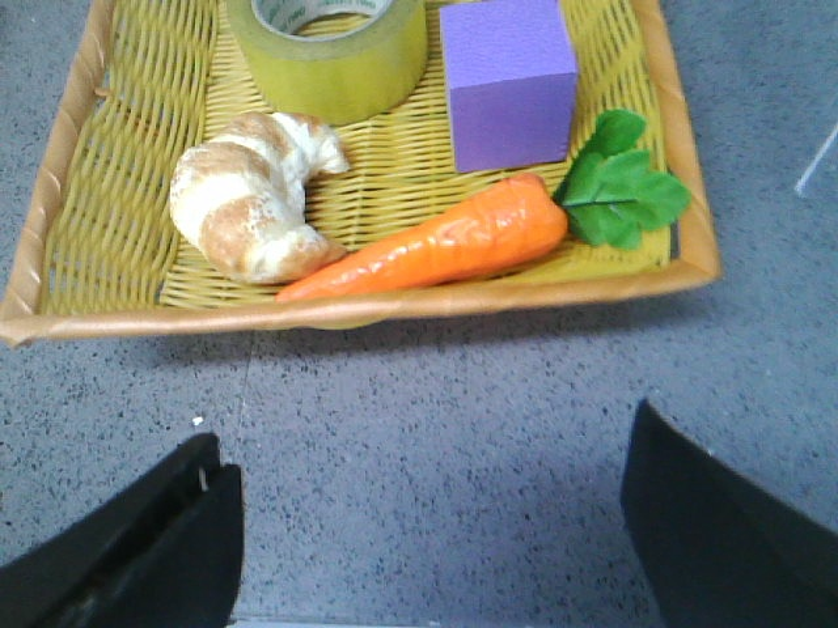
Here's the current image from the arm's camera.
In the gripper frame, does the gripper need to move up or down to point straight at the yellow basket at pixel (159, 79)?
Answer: Shift up.
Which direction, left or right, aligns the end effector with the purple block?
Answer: From what I can see, right.
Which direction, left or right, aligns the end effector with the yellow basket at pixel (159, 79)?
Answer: From what I can see, left.
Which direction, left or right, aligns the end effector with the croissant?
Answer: From what I can see, left.
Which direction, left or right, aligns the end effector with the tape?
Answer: From what I can see, left.
